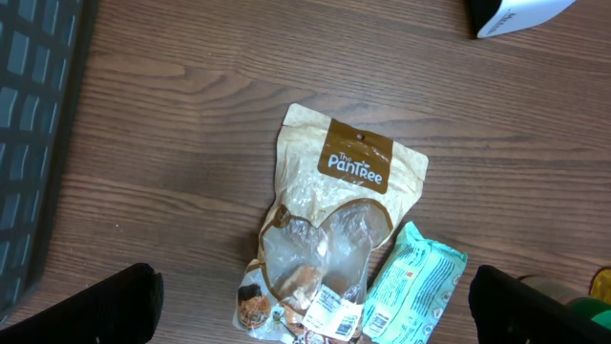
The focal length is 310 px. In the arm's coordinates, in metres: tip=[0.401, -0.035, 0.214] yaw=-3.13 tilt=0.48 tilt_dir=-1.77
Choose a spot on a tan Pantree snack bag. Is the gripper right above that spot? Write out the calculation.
Tan Pantree snack bag: at (350, 175)
Where the gripper would land: (283, 211)
Offset right in the picture ≈ 0.061 m
Offset up in the picture ≈ 0.033 m
Picture right, in the arm's axes = (cos(yaw), sin(yaw)) = (cos(-3.13), sin(-3.13)) = (-1.000, -0.012)
Picture up, in the arm's axes = (-sin(yaw), cos(yaw)) = (0.012, -1.000)
Move = offset right × picture right + offset up × picture up = 0.061 × (-1.000, -0.012) + 0.033 × (0.012, -1.000) = (-0.061, -0.034) m
Target = tip + move = (0.401, -0.035) + (-0.061, -0.034) = (0.340, -0.069) m
Distance to move = √((-0.061)² + (-0.034)²) = 0.070 m
Lined up (within 0.02 m)? 0.070 ≥ 0.02, so no
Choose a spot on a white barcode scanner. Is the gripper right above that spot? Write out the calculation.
White barcode scanner: at (501, 17)
Where the gripper would land: (283, 211)
Offset right in the picture ≈ 0.204 m
Offset up in the picture ≈ 0.184 m
Picture right, in the arm's axes = (cos(yaw), sin(yaw)) = (cos(-3.13), sin(-3.13)) = (-1.000, -0.012)
Picture up, in the arm's axes = (-sin(yaw), cos(yaw)) = (0.012, -1.000)
Move = offset right × picture right + offset up × picture up = 0.204 × (-1.000, -0.012) + 0.184 × (0.012, -1.000) = (-0.202, -0.186) m
Target = tip + move = (0.401, -0.035) + (-0.202, -0.186) = (0.199, -0.221) m
Distance to move = √((-0.202)² + (-0.186)²) = 0.275 m
Lined up (within 0.02 m)? 0.275 ≥ 0.02, so no
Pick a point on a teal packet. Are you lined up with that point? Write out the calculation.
Teal packet: at (416, 281)
Where the gripper would land: (283, 211)
Offset right in the picture ≈ 0.131 m
Offset up in the picture ≈ -0.071 m
Picture right, in the arm's axes = (cos(yaw), sin(yaw)) = (cos(-3.13), sin(-3.13)) = (-1.000, -0.012)
Picture up, in the arm's axes = (-sin(yaw), cos(yaw)) = (0.012, -1.000)
Move = offset right × picture right + offset up × picture up = 0.131 × (-1.000, -0.012) + (-0.071) × (0.012, -1.000) = (-0.132, 0.069) m
Target = tip + move = (0.401, -0.035) + (-0.132, 0.069) = (0.269, 0.034) m
Distance to move = √((-0.132)² + 0.069²) = 0.149 m
Lined up (within 0.02 m)? 0.149 ≥ 0.02, so no
